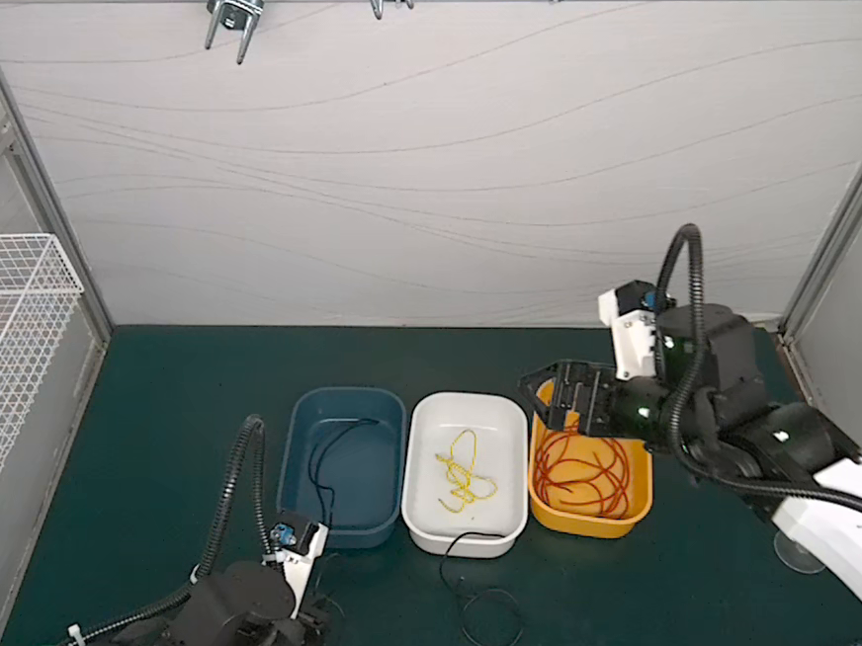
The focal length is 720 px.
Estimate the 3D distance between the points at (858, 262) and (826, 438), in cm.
74.7
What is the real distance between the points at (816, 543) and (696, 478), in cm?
9.6
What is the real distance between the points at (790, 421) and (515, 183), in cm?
62.2
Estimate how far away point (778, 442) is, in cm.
52.4
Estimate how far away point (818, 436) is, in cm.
52.8
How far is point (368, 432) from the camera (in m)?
1.09
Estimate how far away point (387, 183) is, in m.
1.05
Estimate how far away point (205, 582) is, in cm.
49.7
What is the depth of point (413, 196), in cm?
107.8
